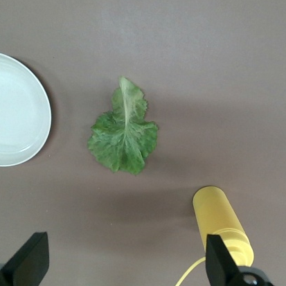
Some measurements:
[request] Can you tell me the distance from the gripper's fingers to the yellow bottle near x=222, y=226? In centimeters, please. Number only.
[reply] 24.7
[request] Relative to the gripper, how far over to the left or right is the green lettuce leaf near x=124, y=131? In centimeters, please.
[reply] left 2.7
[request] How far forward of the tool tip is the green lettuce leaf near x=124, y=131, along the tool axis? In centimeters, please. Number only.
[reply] 31.1
